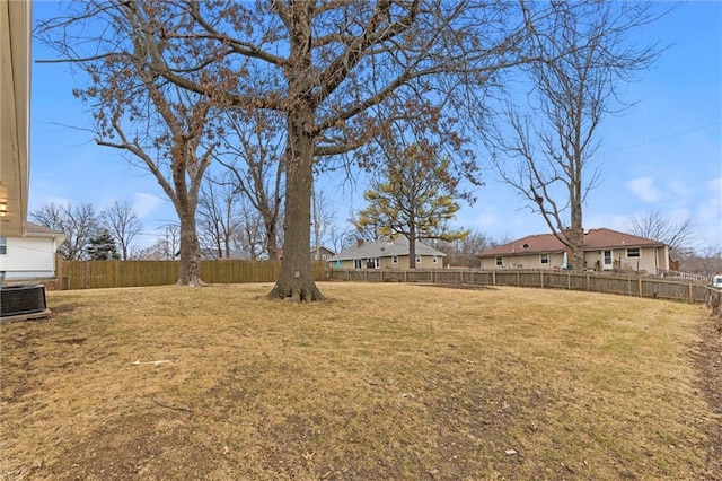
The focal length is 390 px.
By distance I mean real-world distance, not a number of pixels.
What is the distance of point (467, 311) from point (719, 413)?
522 centimetres

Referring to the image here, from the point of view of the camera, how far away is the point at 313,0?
736cm

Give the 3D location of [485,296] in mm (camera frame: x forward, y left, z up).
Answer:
(13203, -4237, -1898)

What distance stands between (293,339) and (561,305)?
9064mm

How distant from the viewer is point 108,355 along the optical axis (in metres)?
4.43

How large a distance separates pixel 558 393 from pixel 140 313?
6601 millimetres

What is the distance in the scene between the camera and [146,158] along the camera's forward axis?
46.5 ft

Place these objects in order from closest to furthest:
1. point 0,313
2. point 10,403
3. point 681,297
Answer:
point 10,403 < point 0,313 < point 681,297

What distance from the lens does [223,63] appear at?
25.4ft

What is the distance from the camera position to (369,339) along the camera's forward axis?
19.2 ft

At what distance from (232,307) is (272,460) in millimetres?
5261

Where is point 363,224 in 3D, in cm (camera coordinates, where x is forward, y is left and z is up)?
(3325, -24, 140)

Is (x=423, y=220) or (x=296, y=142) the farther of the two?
(x=423, y=220)

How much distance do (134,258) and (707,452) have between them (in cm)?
5688

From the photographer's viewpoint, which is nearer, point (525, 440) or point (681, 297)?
point (525, 440)

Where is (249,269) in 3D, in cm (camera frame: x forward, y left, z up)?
(2472, 707, -183)

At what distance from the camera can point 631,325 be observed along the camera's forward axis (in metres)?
8.88

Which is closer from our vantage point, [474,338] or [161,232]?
[474,338]

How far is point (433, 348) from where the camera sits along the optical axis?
5641mm

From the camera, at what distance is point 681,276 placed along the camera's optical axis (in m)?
19.7

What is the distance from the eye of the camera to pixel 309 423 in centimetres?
328

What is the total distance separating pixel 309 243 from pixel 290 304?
1.53m

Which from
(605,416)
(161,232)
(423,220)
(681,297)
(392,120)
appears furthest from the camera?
(161,232)
